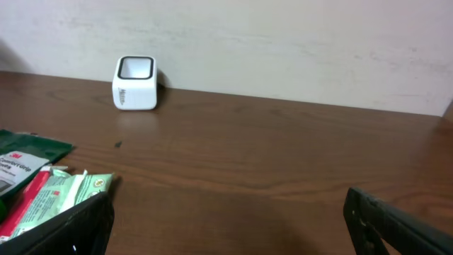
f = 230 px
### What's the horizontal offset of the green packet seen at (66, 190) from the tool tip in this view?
18.6 cm left

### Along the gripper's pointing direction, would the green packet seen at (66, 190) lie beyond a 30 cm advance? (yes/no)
no

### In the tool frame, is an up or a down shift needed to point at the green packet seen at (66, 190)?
down

